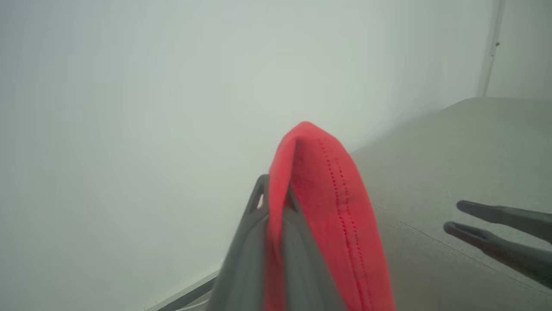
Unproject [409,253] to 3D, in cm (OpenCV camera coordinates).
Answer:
(23.9, 16.1, 37.1)

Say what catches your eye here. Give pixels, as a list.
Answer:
- red garment (331, 202)

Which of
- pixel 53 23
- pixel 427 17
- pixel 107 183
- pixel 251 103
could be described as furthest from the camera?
pixel 427 17

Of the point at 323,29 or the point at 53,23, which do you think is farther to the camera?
the point at 323,29

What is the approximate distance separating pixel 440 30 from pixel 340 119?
61.1 cm

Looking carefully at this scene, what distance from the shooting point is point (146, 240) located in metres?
0.550

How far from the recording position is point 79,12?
34.0 centimetres

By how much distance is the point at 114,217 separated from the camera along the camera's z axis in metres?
0.485

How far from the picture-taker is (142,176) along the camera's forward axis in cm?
49.0

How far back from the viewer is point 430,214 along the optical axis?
398 mm

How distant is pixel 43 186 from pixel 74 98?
0.189 metres

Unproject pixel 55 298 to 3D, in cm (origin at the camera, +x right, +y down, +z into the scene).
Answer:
(-53.8, 32.8, 46.9)

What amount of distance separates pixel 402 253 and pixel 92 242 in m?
0.674

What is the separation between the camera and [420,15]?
756 mm

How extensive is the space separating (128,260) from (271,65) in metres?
0.643

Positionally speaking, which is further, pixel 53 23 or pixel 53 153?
pixel 53 153

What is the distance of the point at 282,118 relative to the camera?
64.5cm

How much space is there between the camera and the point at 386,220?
0.421 meters
